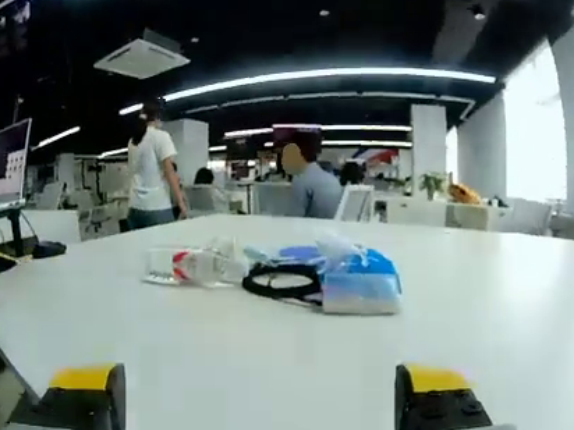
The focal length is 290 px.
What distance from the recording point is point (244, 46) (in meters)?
3.48

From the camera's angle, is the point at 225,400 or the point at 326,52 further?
the point at 326,52

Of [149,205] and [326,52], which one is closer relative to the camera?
[149,205]

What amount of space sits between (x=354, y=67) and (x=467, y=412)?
4.52 meters

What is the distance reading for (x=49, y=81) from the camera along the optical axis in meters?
3.16

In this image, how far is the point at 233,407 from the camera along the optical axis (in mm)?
179

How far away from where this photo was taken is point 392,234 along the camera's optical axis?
2.984 feet

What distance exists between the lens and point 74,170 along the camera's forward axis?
485.3 centimetres

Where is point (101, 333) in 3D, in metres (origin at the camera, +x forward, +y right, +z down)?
(0.259, -0.202, 0.129)

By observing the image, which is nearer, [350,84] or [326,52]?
[326,52]

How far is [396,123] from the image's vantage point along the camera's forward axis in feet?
18.67

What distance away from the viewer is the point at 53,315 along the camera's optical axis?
276 mm

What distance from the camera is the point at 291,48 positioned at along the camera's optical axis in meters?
3.54

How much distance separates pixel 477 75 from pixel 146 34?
4538mm

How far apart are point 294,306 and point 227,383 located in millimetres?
170

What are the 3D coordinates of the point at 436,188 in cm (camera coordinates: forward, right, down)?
(318.6, 177.9, -33.6)

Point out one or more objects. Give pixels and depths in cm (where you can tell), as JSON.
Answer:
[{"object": "clear plastic bottle", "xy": [188, 265]}, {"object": "blue tissue pack", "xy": [355, 277], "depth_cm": 35.1}, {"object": "black coiled cable", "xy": [280, 283]}]

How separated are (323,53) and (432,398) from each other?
4.30m
